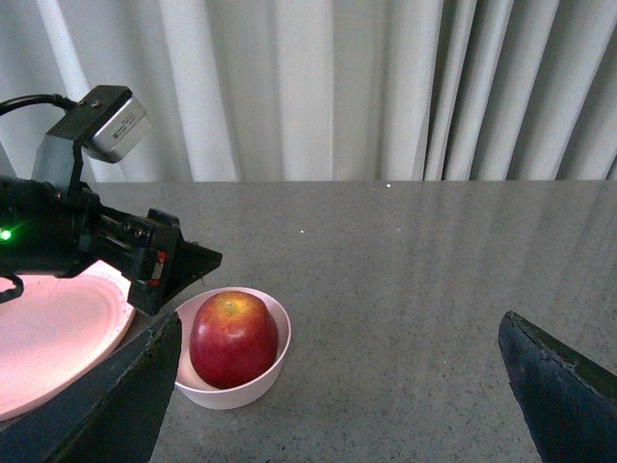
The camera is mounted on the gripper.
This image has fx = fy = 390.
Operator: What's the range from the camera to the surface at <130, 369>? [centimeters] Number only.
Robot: 7.6
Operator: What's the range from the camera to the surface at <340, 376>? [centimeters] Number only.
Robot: 36.4
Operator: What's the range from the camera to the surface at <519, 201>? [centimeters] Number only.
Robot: 65.8
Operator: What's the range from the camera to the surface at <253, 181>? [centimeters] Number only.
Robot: 73.3
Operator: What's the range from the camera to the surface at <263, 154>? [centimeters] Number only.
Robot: 71.6
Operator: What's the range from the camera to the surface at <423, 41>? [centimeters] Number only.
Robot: 56.5
